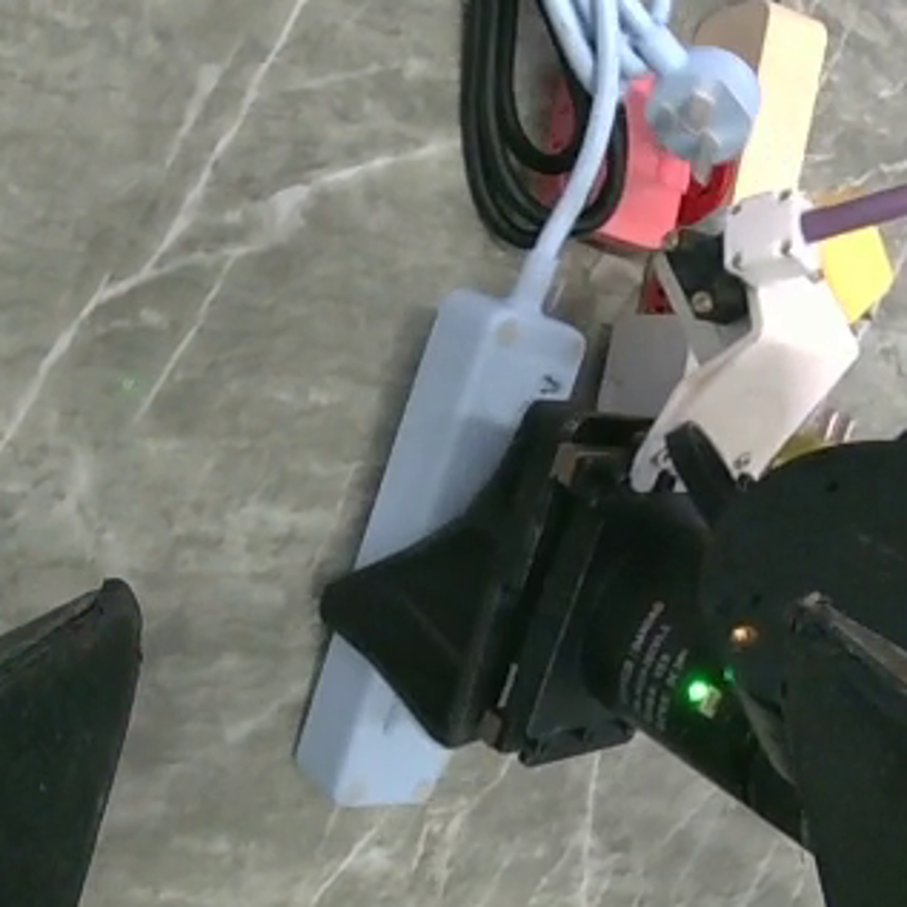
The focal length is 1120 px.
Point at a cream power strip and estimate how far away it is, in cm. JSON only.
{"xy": [791, 58], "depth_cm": 41.0}
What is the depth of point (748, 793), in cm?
26.4
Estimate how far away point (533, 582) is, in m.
0.299
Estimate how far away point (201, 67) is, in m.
0.331
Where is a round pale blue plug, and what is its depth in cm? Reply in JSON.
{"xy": [705, 107], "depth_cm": 36.0}
